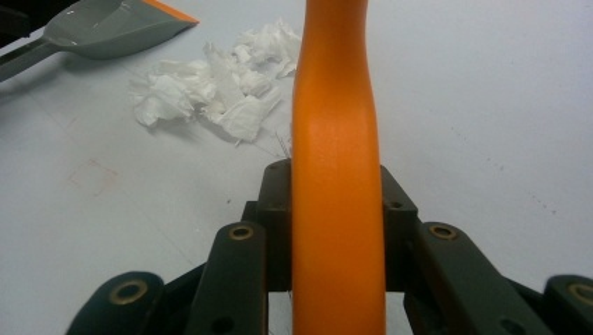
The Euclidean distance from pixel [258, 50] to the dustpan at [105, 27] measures 28.1 cm.
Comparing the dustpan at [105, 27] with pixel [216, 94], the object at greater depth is the dustpan at [105, 27].
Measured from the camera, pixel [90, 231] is 22.1 cm away.
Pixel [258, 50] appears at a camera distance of 29.7 cm.
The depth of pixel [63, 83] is 35.8 cm.
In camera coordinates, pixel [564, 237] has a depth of 16.2 cm.
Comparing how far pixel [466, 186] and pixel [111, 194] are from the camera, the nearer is pixel [466, 186].
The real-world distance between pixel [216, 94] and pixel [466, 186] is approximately 19.9 cm.
